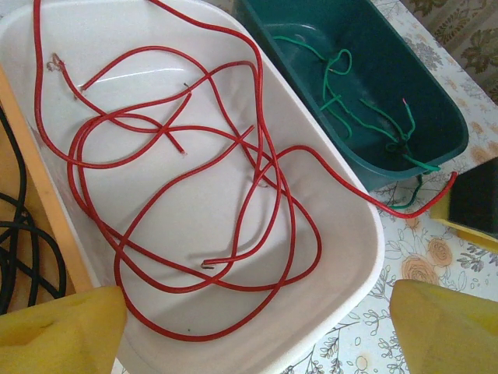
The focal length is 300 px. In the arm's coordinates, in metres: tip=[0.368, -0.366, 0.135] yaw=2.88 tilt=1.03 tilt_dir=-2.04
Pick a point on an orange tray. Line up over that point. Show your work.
Orange tray: at (47, 195)
Going straight down, the gripper lands at: (197, 333)
Gap right in the picture: about -0.079 m
Gap up in the picture: about 0.044 m
Picture right, in the arm's axes = (cos(yaw), sin(yaw)) = (cos(2.88), sin(2.88)) = (-0.966, 0.259)
Picture up, in the arm's axes = (-sin(yaw), cos(yaw)) = (-0.259, -0.966)
Move = gap right * picture right + gap up * picture up = -0.079 * (-0.966, 0.259) + 0.044 * (-0.259, -0.966) = (0.065, -0.063) m
Target = tip + move = (0.368, -0.366) + (0.065, -0.063) = (0.433, -0.429) m
Distance to move = sqrt(0.065^2 + (-0.063)^2) = 0.091 m
Lined up before moving (within 0.02 m)? 0.091 >= 0.02, so no
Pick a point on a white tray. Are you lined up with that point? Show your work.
White tray: at (163, 64)
Going straight down, the gripper lands at: (197, 333)
Gap right in the picture: about -0.050 m
Gap up in the picture: about 0.204 m
Picture right, in the arm's axes = (cos(yaw), sin(yaw)) = (cos(2.88), sin(2.88)) = (-0.966, 0.259)
Picture up, in the arm's axes = (-sin(yaw), cos(yaw)) = (-0.259, -0.966)
Move = gap right * picture right + gap up * picture up = -0.050 * (-0.966, 0.259) + 0.204 * (-0.259, -0.966) = (-0.005, -0.210) m
Target = tip + move = (0.368, -0.366) + (-0.005, -0.210) = (0.363, -0.576) m
Distance to move = sqrt((-0.005)^2 + (-0.210)^2) = 0.210 m
Lined up (within 0.02 m)? 0.210 >= 0.02, so no
